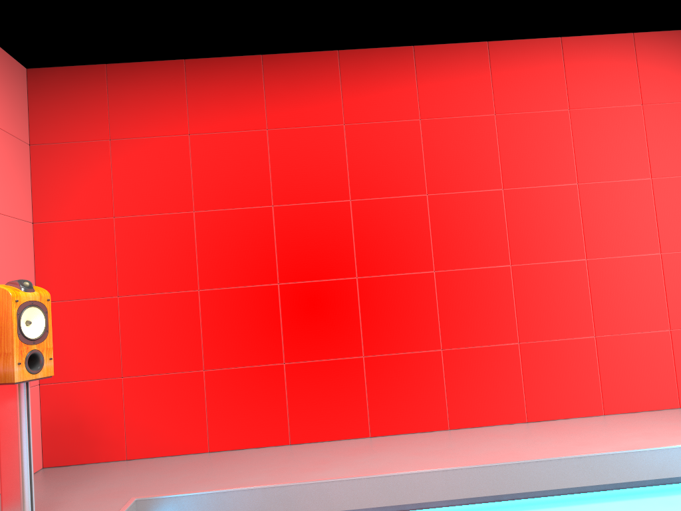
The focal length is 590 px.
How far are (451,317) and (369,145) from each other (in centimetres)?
123

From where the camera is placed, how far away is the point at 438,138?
3854mm

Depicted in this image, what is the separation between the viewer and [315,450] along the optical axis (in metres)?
3.46

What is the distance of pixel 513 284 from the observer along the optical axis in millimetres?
3801

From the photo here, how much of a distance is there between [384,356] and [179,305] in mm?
1329

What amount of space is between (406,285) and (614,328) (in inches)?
54.3

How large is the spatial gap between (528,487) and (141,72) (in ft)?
10.9

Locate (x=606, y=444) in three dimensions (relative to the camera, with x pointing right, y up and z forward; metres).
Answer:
(1.39, -0.99, 3.09)

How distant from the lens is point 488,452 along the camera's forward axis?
313cm

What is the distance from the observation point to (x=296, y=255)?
3.75m

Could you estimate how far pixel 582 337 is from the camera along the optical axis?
149 inches

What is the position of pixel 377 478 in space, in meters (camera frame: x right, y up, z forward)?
(0.18, -1.09, 2.88)

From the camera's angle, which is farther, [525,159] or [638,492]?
[525,159]

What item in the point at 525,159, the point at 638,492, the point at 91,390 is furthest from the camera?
the point at 525,159

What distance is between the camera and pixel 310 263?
375cm

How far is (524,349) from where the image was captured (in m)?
3.77

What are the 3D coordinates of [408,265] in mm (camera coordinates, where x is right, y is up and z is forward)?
(432, -62, 3778)

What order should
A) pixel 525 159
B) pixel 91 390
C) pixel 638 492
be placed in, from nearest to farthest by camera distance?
1. pixel 638 492
2. pixel 91 390
3. pixel 525 159

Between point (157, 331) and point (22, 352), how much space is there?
1308 millimetres

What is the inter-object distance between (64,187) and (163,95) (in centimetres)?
86

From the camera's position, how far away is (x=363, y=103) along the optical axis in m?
3.85

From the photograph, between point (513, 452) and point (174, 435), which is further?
point (174, 435)

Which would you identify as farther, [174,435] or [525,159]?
[525,159]
